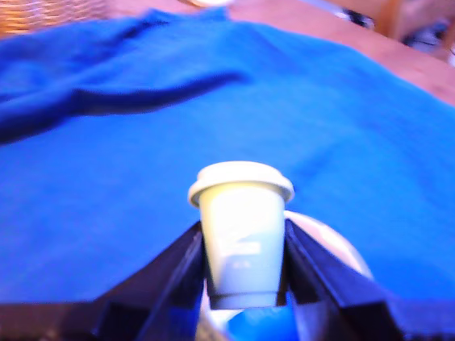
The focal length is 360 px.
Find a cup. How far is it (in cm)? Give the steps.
Location: (240, 196)
Edges: (241, 161), (241, 308)
Apparent size = 308 - 161 = 147 px
True size ≈ 4.4 cm
Distance = focal length × true size / apparent size = 360 × 4.4 / 147 = 10.8 cm
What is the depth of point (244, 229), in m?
0.111
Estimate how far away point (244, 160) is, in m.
0.334
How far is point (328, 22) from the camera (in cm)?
64.8
